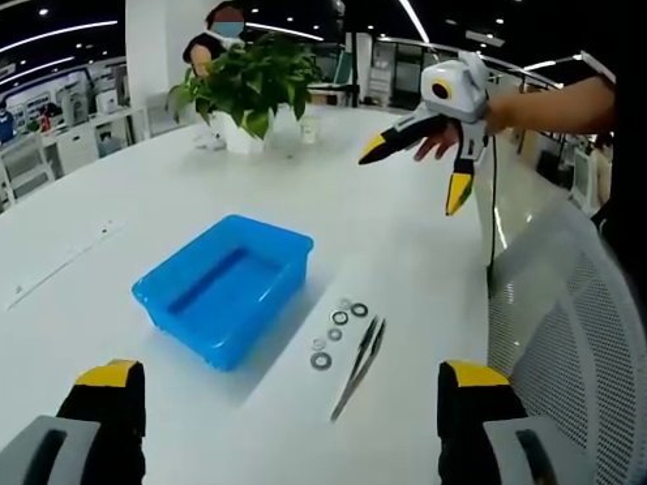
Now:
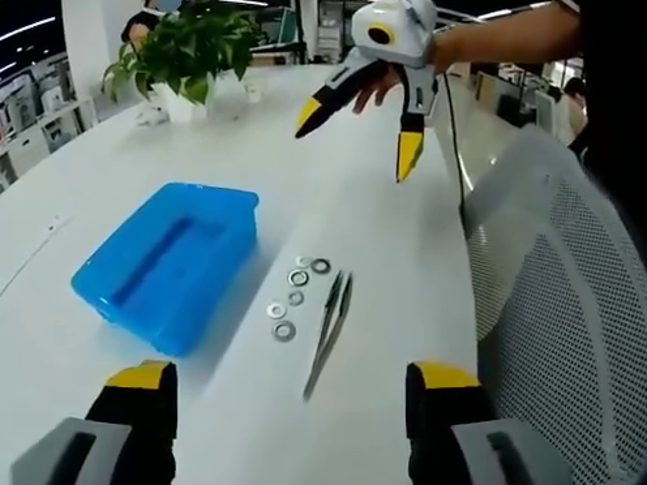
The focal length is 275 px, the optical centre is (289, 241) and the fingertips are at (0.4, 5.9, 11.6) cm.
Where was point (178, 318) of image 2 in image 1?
[230, 337]
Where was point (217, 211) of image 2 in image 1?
[273, 248]
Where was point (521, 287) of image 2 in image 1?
[535, 343]
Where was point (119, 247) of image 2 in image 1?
[181, 265]
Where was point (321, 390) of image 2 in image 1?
[347, 416]
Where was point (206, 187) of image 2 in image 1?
[266, 224]
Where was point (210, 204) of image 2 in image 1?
[267, 240]
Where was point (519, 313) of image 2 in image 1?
[528, 368]
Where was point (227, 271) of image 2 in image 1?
[278, 303]
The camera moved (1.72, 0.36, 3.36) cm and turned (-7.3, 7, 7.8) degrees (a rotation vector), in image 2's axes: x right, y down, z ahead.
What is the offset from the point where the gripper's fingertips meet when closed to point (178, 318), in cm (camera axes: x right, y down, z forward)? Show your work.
Match in image 1: (230, 337)
Lens distortion: too large to triangulate
Depth ≈ 17.4 cm
Right of the camera ≈ -7.7 cm
Down from the camera ≈ 5.3 cm
Offset = (right, down, depth) − fingertips = (-7.7, 5.3, 17.4) − (0.4, 5.9, 11.6) = (-8.1, -0.6, 5.8) cm
Between the fingers? no
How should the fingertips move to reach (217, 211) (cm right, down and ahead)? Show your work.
Match in image 1: (273, 248)
Lens distortion: too large to triangulate
Depth ≈ 28.9 cm
Right of the camera ≈ -7.9 cm
Down from the camera ≈ -3.2 cm
Offset = (right, down, depth) − fingertips = (-7.9, -3.2, 28.9) − (0.4, 5.9, 11.6) = (-8.3, -9.1, 17.3) cm
Between the fingers? no
